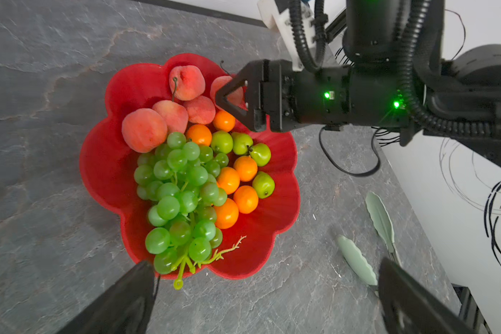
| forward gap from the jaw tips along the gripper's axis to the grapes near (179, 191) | 11.5 centimetres. |
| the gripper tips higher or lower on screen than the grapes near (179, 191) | Lower. |
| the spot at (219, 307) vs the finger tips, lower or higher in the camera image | Lower. |
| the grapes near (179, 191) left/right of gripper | Left. |
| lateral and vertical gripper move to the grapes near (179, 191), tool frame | Left by 7.9 centimetres / down by 5.6 centimetres. |
